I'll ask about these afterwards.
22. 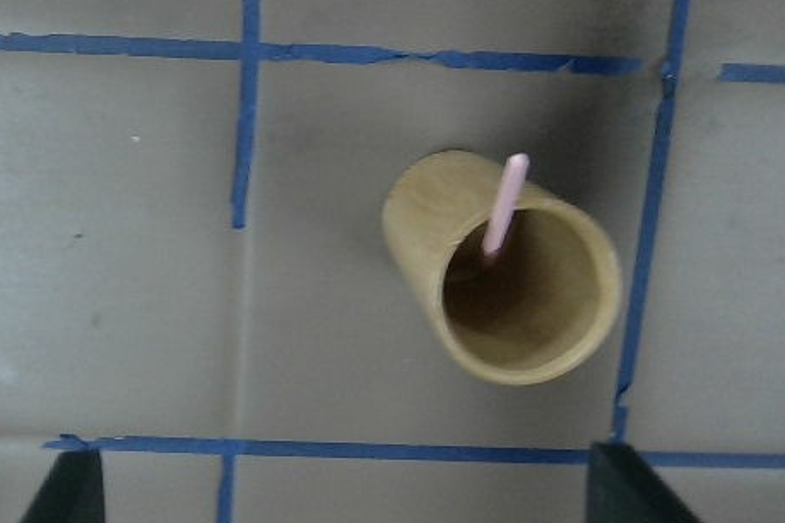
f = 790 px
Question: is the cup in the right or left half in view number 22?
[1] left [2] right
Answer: 2

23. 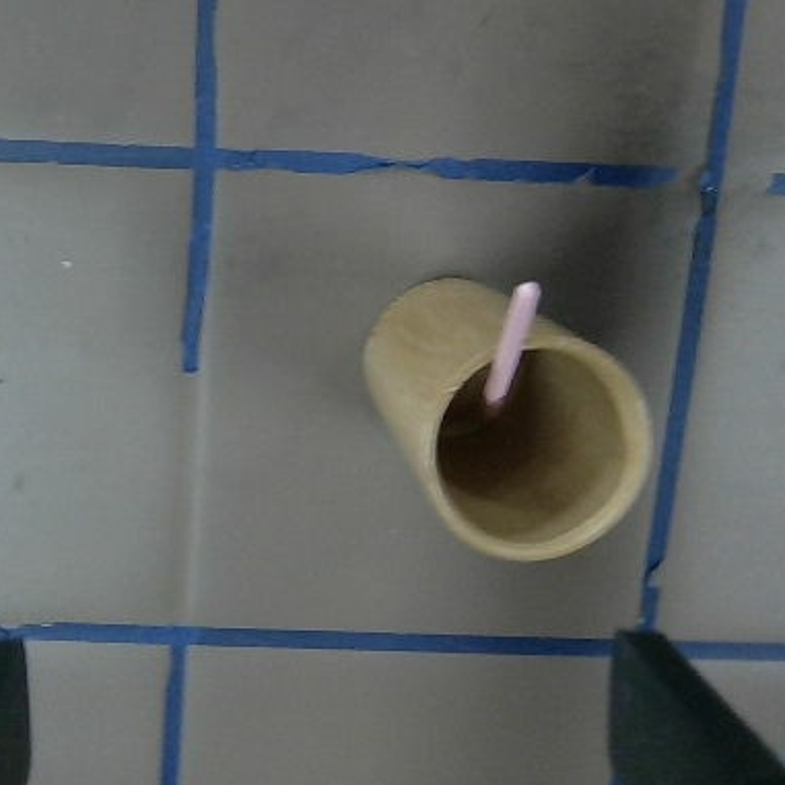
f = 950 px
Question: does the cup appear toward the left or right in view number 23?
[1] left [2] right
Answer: 2

